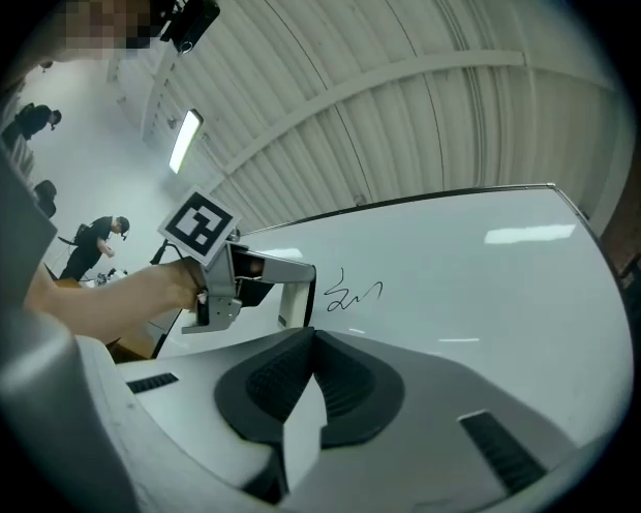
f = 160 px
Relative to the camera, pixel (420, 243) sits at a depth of 24 centimeters.
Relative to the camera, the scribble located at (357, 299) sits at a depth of 23 centimeters.
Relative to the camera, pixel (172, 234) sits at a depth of 11 centimeters.
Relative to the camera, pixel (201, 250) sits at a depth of 12 centimeters.
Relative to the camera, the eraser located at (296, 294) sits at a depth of 22 centimeters.
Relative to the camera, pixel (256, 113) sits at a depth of 111 centimeters.
